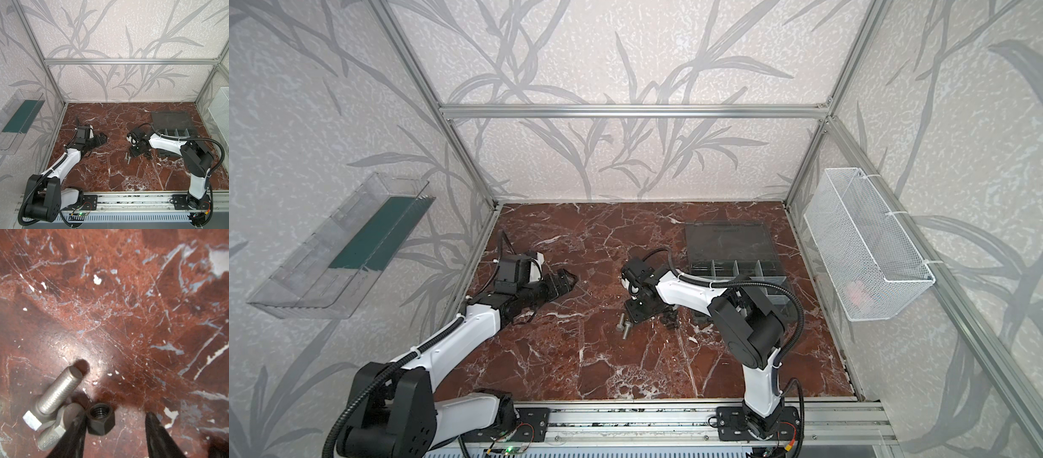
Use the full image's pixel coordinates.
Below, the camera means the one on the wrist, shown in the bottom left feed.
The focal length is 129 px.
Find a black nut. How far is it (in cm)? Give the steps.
Position in the image: (100, 420)
Edge pixels: (88, 420), (114, 418)
Span in the image = √((114 - 88)² + (420 - 418)²) = 26 px
Physical span ≈ 1.8 cm
Depth = focal length · physical span / span in the image = 129 · 1.8 / 26 = 8.9 cm
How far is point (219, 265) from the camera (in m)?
0.07
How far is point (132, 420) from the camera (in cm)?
10.6
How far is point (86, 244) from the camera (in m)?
0.09
